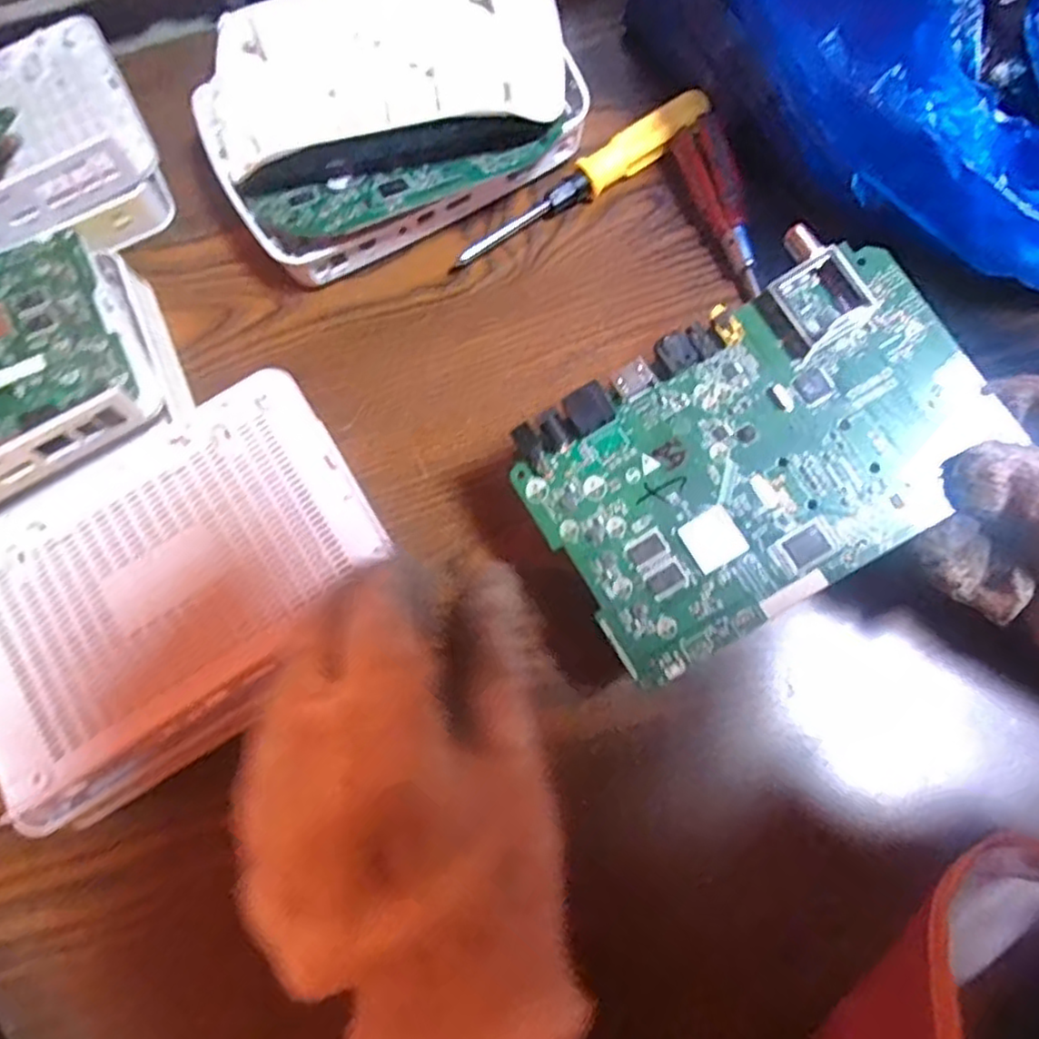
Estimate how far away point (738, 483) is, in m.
0.249
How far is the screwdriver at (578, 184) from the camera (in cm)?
36.4
